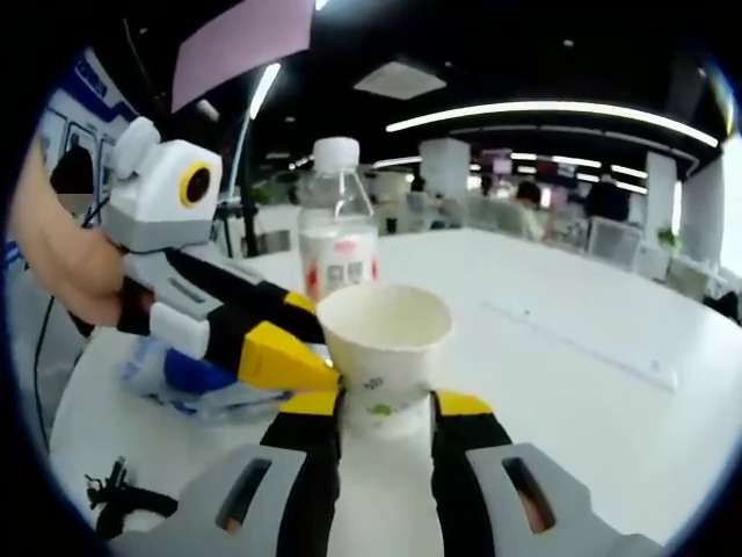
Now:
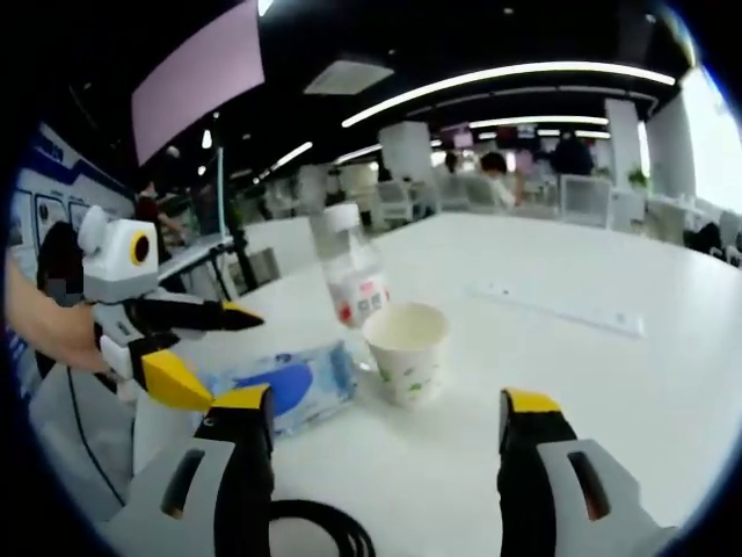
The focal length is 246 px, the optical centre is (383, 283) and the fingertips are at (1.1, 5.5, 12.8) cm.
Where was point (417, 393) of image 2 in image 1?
[385, 420]
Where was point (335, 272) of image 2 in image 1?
[310, 221]
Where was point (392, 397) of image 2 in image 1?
[349, 415]
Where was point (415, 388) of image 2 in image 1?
[382, 411]
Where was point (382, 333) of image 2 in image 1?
[350, 318]
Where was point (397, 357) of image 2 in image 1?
[359, 356]
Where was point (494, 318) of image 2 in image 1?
[509, 340]
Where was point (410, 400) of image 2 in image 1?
[374, 428]
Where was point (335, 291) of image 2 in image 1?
[304, 246]
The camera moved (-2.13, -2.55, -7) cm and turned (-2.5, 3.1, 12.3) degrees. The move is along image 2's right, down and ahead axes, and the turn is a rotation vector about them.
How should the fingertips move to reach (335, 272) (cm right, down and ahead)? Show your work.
Same point in image 1: (310, 221)
Lens distortion: small
Without the rotation = (310, 221) rotated by (2.5, -3.1, -12.3) degrees = (281, 227)
Shift in x = 281 - 335 = -54 px
Pixels from centre = 281 - 383 = -102 px
Depth = (focal length * move right - pixels from centre * move ahead) / shift = (246 * (-2.13) - (-102) * (-7)) / (-54) = (-523.98 - 714) / (-54) = -1237.98 / (-54) = 22.9 cm
Right of the camera = (x - centre x) * depth / focal length = (335 - 383) * 22.9 / 246 = -4.5 cm
Down from the camera = (y - centre y) * depth / focal length = (272 - 283) * 22.9 / 246 = -1.0 cm
From the fingertips = (right, down, depth) - fingertips = (-4.5, -1.0, 22.9) - (1.1, 5.5, 12.8) = (-5.6, -6.5, 10.1) cm
Between the fingers? no
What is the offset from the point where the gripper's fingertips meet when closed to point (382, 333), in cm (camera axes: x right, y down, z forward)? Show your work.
Same point in image 1: (350, 318)
Lens distortion: small
Without the rotation = (350, 318) rotated by (2.5, -3.1, -12.3) degrees = (344, 315)
Shift in x = 344 - 382 = -38 px
Pixels from centre = 344 - 383 = -39 px
Depth = (focal length * move right - pixels from centre * move ahead) / shift = (246 * (-2.13) - (-39) * (-7)) / (-38) = (-523.98 - 273) / (-38) = -796.98 / (-38) = 21.0 cm
Right of the camera = (x - centre x) * depth / focal length = (382 - 383) * 21.0 / 246 = -0.1 cm
Down from the camera = (y - centre y) * depth / focal length = (333 - 283) * 21.0 / 246 = 4.3 cm
From the fingertips = (right, down, depth) - fingertips = (-0.1, 4.3, 21.0) - (1.1, 5.5, 12.8) = (-1.2, -1.2, 8.2) cm
Between the fingers? no
